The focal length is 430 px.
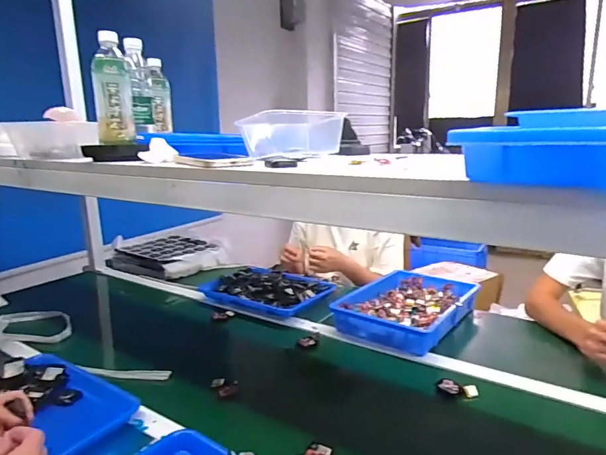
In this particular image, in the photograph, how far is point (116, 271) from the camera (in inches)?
55.36

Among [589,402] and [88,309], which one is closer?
[589,402]

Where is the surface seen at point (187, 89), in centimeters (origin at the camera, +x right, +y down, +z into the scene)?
(-56.6, -68.1, 213.8)

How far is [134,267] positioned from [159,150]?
89.0 centimetres

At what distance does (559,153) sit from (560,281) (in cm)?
86.0

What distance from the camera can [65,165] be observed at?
713 mm

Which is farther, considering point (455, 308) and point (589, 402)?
point (455, 308)

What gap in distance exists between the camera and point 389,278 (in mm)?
1190

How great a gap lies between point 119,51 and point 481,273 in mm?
2267

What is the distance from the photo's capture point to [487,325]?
1066 mm

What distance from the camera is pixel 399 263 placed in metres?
1.335

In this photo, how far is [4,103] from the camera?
121.7cm

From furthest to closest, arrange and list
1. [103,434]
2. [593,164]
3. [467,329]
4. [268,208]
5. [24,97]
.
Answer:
[24,97] → [467,329] → [103,434] → [268,208] → [593,164]

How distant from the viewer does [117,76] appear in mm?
732

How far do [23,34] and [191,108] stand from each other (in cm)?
95.4

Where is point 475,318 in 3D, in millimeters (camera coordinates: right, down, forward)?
(432, 228, 1087)

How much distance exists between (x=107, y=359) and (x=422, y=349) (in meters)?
1.183

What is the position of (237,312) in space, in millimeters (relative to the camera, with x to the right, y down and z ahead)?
(-164, 211, 1082)

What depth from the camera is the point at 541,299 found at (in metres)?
1.022

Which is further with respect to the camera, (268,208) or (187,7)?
(187,7)

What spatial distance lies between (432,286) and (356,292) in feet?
0.707

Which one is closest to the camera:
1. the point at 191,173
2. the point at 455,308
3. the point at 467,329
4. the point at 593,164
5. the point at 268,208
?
the point at 593,164

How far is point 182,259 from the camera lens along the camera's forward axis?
1.347m
